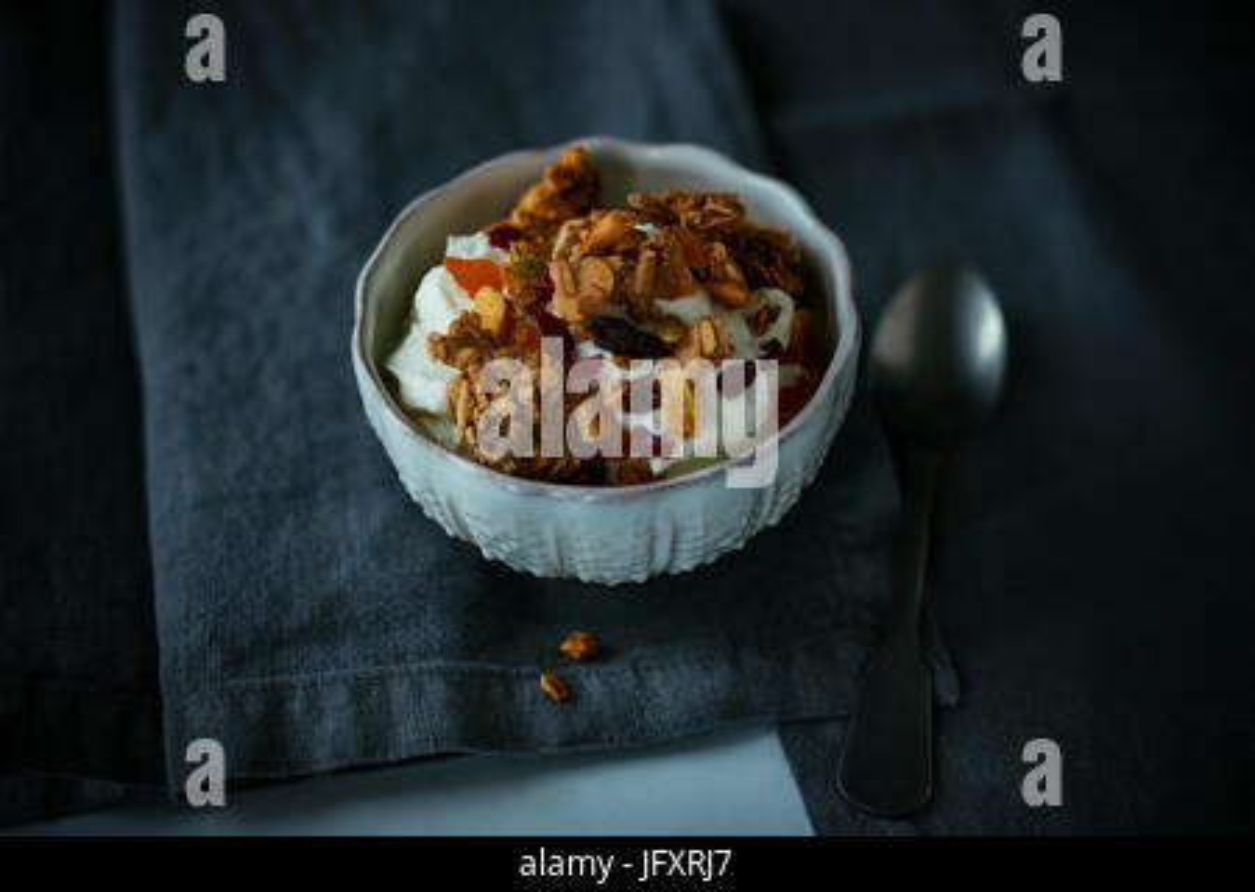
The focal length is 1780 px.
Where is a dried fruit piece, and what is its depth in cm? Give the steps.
Pixel: (626, 338)
Opposite edges: (589, 324), (670, 352)
Apparent size = √((670 − 589)² + (352 − 324)²) = 86 px
Real size ≈ 1.9 cm
Depth = focal length × real size / apparent size = 1780 × 1.9 / 86 = 39.3 cm
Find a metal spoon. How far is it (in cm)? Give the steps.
Pixel: (921, 425)
Opposite edges: (882, 815), (949, 263)
Apparent size = √((949 − 882)² + (815 − 263)²) = 556 px
Real size ≈ 14.7 cm
Depth = focal length × real size / apparent size = 1780 × 14.7 / 556 = 47.1 cm
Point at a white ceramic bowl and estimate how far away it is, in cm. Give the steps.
Pixel: (598, 511)
Opposite edges: (352, 349), (843, 416)
Apparent size = √((843 − 352)² + (416 − 349)²) = 496 px
Real size ≈ 11.5 cm
Depth = focal length × real size / apparent size = 1780 × 11.5 / 496 = 41.3 cm
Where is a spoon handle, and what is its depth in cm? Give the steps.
Pixel: (896, 673)
Opposite edges: (882, 815), (924, 450)
Apparent size = √((924 − 882)² + (815 − 450)²) = 367 px
Real size ≈ 8.6 cm
Depth = focal length × real size / apparent size = 1780 × 8.6 / 367 = 41.7 cm
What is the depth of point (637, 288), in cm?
40.0
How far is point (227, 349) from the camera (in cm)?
47.8
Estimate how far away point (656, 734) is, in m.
0.419
